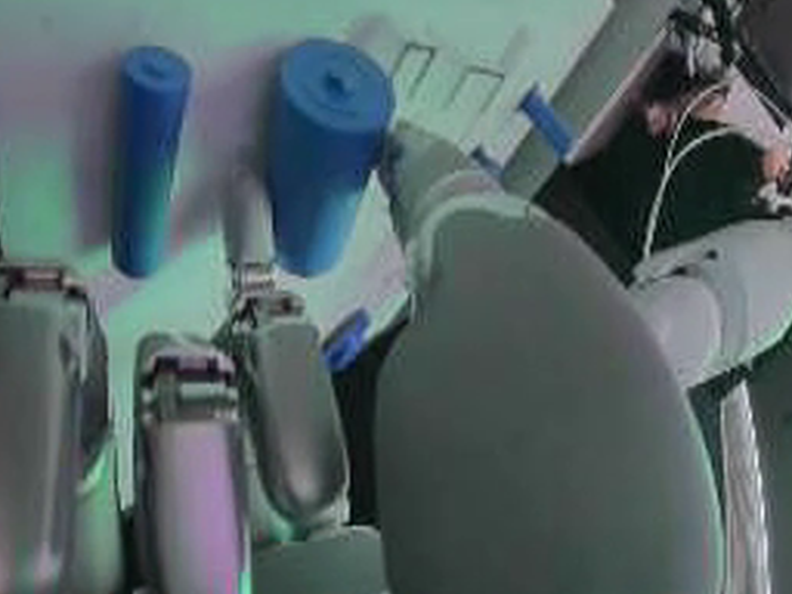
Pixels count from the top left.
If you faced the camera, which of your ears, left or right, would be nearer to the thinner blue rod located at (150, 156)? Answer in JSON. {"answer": "right"}
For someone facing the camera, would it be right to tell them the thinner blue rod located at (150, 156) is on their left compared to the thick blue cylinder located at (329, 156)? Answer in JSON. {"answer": "no"}
